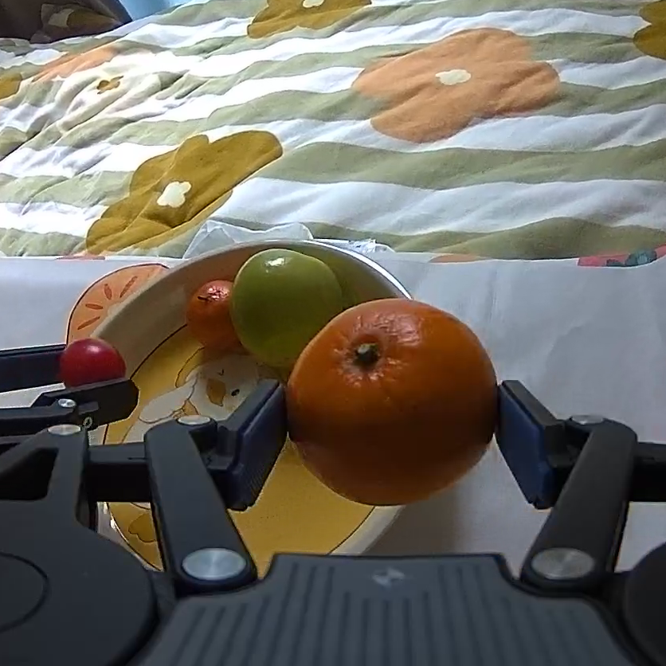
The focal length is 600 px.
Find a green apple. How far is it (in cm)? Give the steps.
Pixel: (287, 295)
Opposite edges: (242, 343), (317, 260)
Span in pixels = √((317 − 242)² + (343 − 260)²) = 112 px
True span ≈ 5.4 cm
Distance = focal length × true span / span in pixels = 600 × 5.4 / 112 = 28.9 cm
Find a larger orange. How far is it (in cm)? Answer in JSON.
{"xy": [393, 393], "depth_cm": 11.7}
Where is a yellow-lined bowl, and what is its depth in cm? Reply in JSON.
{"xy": [296, 515], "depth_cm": 23.5}
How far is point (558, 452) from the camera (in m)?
0.10
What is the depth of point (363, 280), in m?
0.29
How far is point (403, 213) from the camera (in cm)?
63.8
